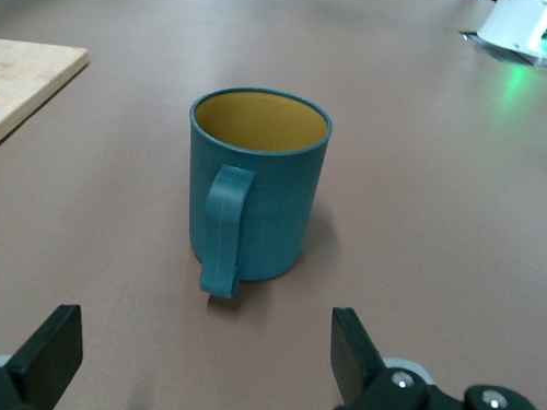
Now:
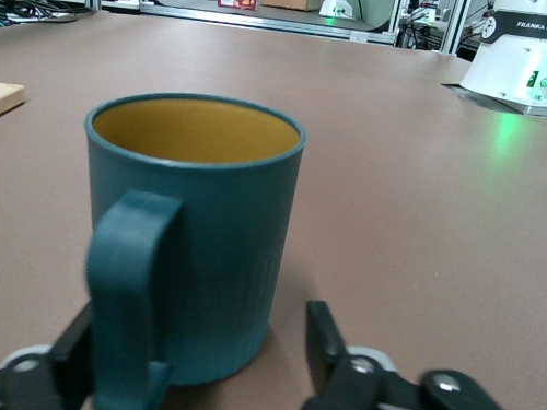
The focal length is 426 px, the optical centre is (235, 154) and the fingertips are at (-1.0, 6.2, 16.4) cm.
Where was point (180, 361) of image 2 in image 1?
[246, 265]
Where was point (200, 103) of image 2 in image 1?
[260, 96]
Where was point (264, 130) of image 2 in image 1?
[305, 121]
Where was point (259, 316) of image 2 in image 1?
[296, 241]
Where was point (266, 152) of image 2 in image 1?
[307, 140]
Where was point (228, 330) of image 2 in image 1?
[277, 249]
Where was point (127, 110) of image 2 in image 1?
[214, 104]
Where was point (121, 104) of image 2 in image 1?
[209, 98]
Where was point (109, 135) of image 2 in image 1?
[207, 127]
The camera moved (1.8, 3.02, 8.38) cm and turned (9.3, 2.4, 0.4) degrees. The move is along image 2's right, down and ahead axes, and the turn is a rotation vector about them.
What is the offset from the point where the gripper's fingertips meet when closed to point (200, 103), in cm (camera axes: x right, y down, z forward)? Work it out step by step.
In image 1: (260, 96)
Lens distortion: small
Corrected for the turn = (260, 96) rotated by (-9.3, -2.4, -0.4) degrees = (242, 165)
Disparity in y = 165 - 103 = 62 px
Pixels from centre = 165 - 154 = 11 px
Depth = (focal length * move down - pixels from centre * move ahead) / disparity = (426 * 3.02 - 11 * 8.38) / 62 = (1286.52 - 92.18) / 62 = 1194.34 / 62 = 19.3 cm
Right of the camera = (x - centre x) * depth / focal length = (200 - 235) * 19.3 / 426 = -1.6 cm
Down from the camera = (y - centre y) * depth / focal length = (103 - 154) * 19.3 / 426 = -2.3 cm
Offset = (right, down, depth) - fingertips = (-1.6, -2.3, 19.3) - (-1.0, 6.2, 16.4) = (-0.6, -8.5, 2.9) cm
Would the fingertips close on that exact spot? no
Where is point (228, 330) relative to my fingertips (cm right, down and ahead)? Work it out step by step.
In image 1: (277, 249)
Lens distortion: small
Corrected for the turn = (277, 249) rotated by (-9.3, -2.4, -0.4) degrees = (262, 324)
Disparity in x = 262 - 228 = 34 px
Pixels from centre = 262 - 235 = 27 px
Depth = (focal length * move right - pixels from centre * move ahead) / disparity = (426 * 1.8 - 27 * 8.38) / 34 = (766.8 - 226.26) / 34 = 540.54 / 34 = 15.9 cm
Right of the camera = (x - centre x) * depth / focal length = (228 - 235) * 15.9 / 426 = -0.3 cm
Down from the camera = (y - centre y) * depth / focal length = (330 - 154) * 15.9 / 426 = 6.6 cm
Offset = (right, down, depth) - fingertips = (-0.3, 6.6, 15.9) - (-1.0, 6.2, 16.4) = (0.7, 0.4, -0.5) cm
Would the fingertips close on that exact spot? yes
